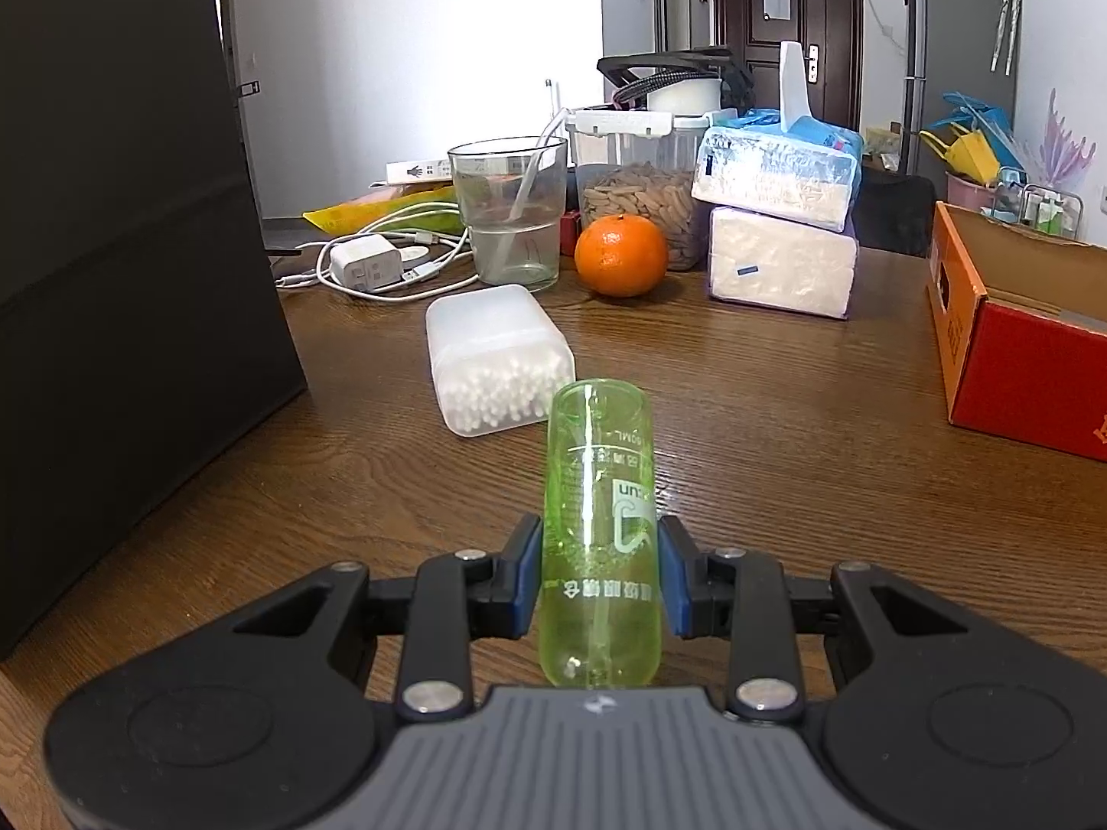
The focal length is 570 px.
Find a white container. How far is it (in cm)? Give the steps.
Location: (500, 357)
Endpoints: (431, 372), (566, 342)
Apparent span = √((566 − 431)² + (372 − 342)²) = 138 px
Physical span ≈ 6.4 cm
Depth = focal length × physical span ÷ apparent span = 570 × 6.4 ÷ 138 = 26.4 cm
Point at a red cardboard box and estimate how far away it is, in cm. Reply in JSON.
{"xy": [1066, 343], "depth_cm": 20.2}
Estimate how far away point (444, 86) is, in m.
2.608
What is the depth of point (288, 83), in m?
2.946
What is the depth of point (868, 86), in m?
3.600
